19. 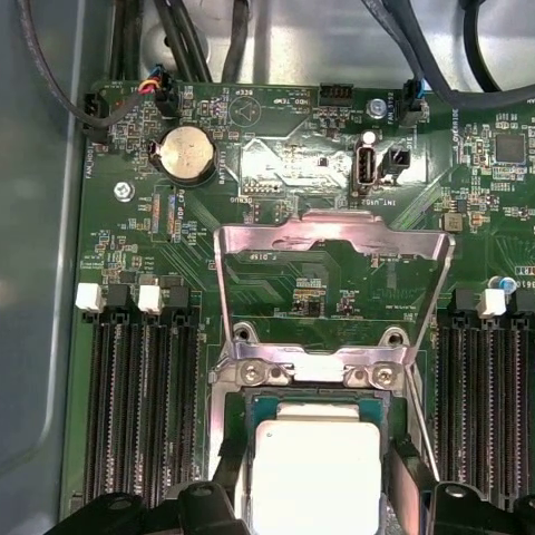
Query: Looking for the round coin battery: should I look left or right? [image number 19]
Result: left
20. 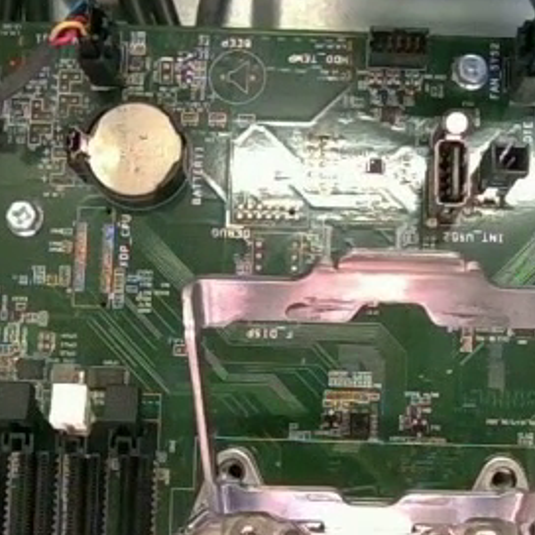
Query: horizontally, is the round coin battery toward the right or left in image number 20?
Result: left
